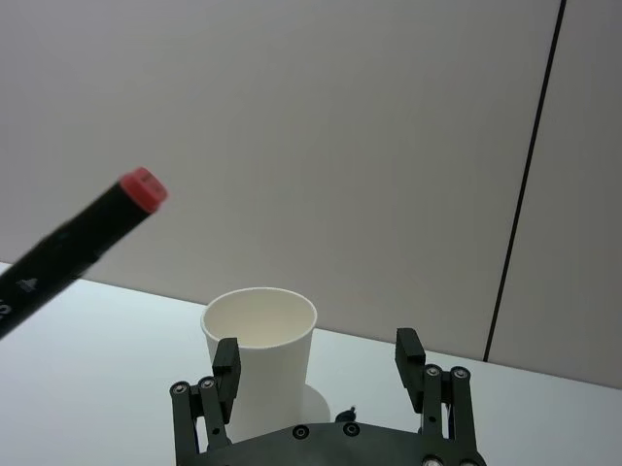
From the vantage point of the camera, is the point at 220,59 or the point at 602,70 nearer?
the point at 602,70

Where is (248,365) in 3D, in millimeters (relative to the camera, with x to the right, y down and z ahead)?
(-42, 90, 259)

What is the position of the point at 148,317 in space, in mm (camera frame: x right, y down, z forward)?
(-202, 106, 478)

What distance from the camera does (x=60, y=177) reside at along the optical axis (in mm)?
520

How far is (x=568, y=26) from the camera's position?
30.8cm

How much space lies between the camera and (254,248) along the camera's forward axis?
0.469 meters

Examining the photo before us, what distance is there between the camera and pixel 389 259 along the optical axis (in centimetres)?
42.5

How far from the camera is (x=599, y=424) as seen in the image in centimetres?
33.2

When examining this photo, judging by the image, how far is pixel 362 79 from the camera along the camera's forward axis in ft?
1.216

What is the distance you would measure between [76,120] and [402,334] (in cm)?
50.2

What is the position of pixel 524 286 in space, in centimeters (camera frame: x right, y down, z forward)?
(22.1, 5.5, 39.1)

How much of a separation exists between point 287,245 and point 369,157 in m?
0.141

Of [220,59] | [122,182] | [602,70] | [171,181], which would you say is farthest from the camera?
[171,181]

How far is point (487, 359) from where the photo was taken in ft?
1.399

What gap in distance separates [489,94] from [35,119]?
0.548m

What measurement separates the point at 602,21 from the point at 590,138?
9.0 centimetres

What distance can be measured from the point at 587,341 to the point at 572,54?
10.94 inches

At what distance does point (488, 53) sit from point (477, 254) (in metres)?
0.191

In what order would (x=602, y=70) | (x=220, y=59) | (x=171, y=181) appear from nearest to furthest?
(x=602, y=70)
(x=220, y=59)
(x=171, y=181)

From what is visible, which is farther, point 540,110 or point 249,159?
point 249,159

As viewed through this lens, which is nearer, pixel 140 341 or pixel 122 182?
pixel 122 182

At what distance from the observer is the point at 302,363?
0.282 m

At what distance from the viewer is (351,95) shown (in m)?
0.379
